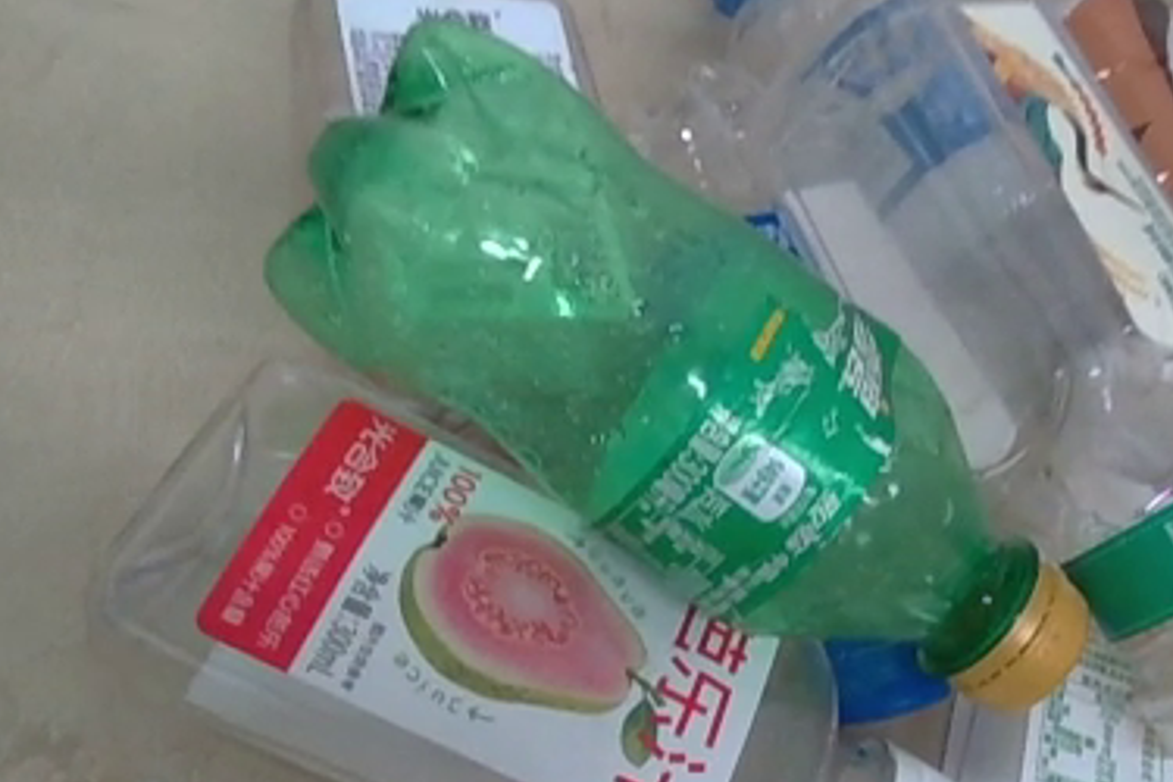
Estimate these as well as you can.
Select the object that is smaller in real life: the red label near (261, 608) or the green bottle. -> red label
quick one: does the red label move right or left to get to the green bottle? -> right
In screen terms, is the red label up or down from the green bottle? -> down
